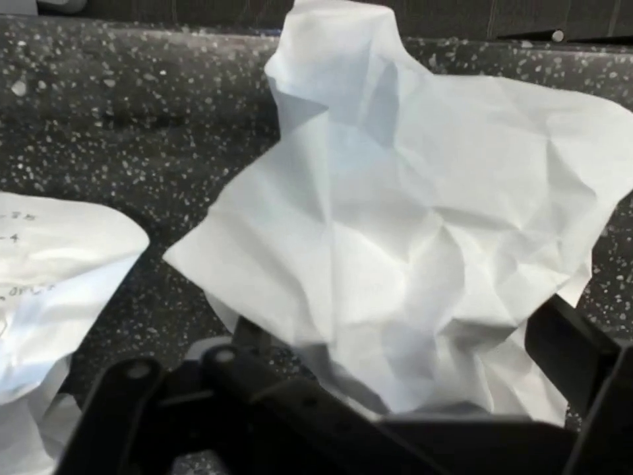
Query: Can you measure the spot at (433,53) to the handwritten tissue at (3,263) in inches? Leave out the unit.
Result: 7.0
